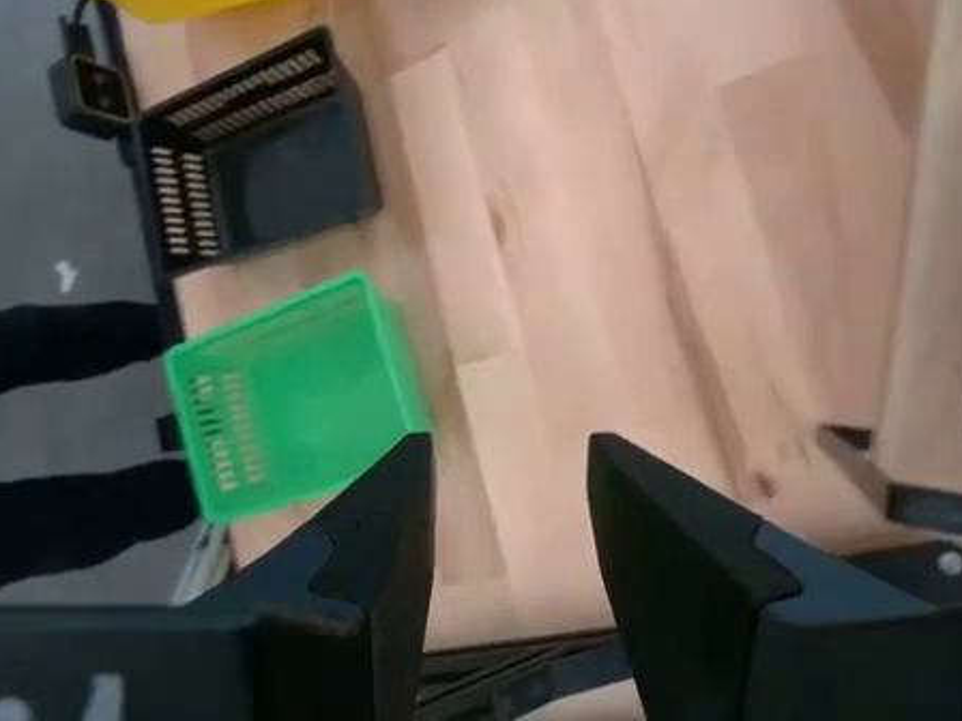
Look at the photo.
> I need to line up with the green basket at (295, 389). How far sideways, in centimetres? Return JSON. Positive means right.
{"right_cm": -11.8}
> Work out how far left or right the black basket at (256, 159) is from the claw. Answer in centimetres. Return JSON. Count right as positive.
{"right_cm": -14.8}
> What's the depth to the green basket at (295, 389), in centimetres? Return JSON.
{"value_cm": 46.2}
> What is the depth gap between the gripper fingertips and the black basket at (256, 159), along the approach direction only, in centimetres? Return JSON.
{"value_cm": 39.3}
